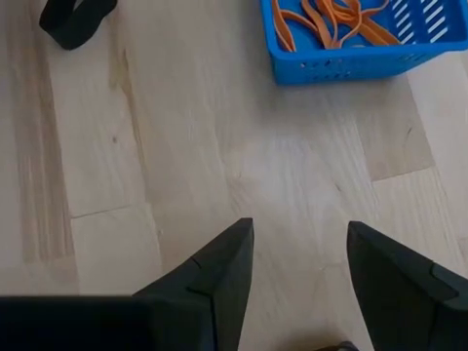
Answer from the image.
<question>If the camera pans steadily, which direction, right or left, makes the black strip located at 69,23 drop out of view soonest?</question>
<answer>right</answer>
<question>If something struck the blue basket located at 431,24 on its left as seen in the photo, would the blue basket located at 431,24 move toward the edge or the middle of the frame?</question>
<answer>the edge</answer>
